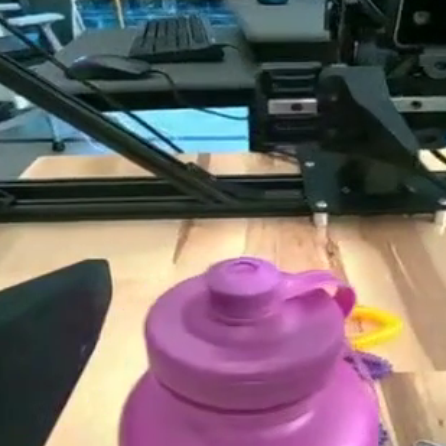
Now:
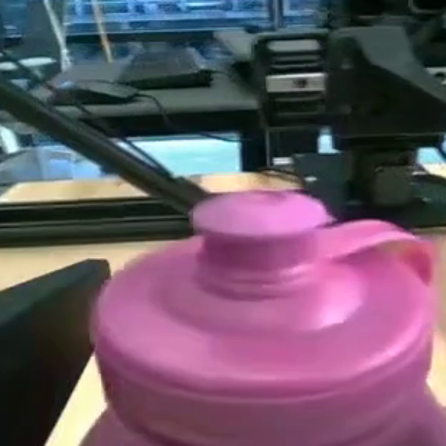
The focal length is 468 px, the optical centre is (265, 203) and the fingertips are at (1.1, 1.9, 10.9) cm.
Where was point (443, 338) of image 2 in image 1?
[406, 313]
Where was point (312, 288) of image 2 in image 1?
[272, 317]
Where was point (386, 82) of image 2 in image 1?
[366, 117]
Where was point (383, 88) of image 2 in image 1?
[362, 121]
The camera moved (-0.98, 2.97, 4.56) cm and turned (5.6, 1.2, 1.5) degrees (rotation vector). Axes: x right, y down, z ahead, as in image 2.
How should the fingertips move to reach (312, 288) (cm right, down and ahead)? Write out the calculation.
Same point in image 1: (272, 317)
Lens distortion: small
Without the rotation = (272, 317) rotated by (-5.6, -1.2, -1.5) degrees = (266, 367)
Shift in y = 367 - 288 = 79 px
Pixels from centre = 367 - 203 = 164 px
Depth = (focal length * move down - pixels from centre * move ahead) / shift = (468 * 2.97 - 164 * 4.56) / 79 = (1389.96 - 747.84) / 79 = 642.12 / 79 = 8.1 cm
Right of the camera = (x - centre x) * depth / focal length = (312 - 265) * 8.1 / 468 = 0.8 cm
Down from the camera = (y - centre y) * depth / focal length = (288 - 203) * 8.1 / 468 = 1.5 cm
Offset = (right, down, depth) - fingertips = (0.8, 1.5, 8.1) - (1.1, 1.9, 10.9) = (-0.3, -0.4, -2.8) cm
Would the fingertips close on that exact spot? maybe
